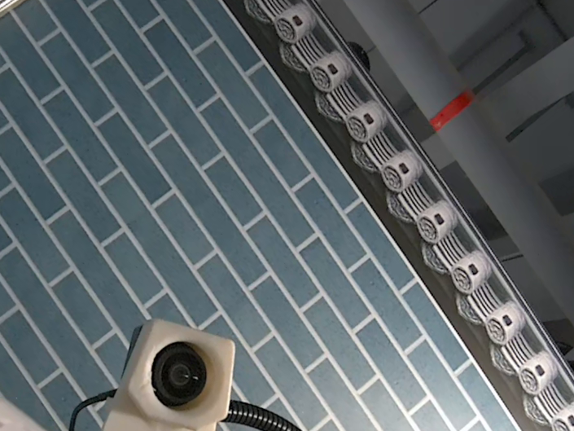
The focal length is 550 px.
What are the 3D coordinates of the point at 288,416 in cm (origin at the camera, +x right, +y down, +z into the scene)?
(0.1, 25.1, 72.3)

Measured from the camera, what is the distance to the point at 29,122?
69.4 cm

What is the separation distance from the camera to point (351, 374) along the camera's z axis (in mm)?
773

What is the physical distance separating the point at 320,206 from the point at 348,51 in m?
0.216

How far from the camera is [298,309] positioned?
769 mm

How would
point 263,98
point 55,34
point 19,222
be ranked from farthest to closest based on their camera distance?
point 263,98, point 55,34, point 19,222

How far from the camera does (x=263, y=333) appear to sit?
740 mm

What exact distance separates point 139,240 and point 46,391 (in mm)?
220

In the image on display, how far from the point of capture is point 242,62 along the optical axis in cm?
83.5

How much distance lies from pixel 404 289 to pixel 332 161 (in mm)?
196

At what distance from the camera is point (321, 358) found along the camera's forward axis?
0.762 meters

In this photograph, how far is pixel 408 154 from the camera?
0.874m

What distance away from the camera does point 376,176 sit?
0.860 metres

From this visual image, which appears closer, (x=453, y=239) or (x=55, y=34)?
(x=55, y=34)

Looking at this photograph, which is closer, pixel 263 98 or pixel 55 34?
pixel 55 34

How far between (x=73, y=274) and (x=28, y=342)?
0.101 meters

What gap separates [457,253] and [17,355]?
0.621m

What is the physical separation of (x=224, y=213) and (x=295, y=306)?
15.4cm

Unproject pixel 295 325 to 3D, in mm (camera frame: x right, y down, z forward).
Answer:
(7, 143, 760)

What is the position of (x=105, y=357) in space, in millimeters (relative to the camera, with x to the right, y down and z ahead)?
(-228, 168, 650)

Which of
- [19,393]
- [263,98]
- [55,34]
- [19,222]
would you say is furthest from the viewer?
[263,98]

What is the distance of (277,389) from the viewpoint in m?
0.727
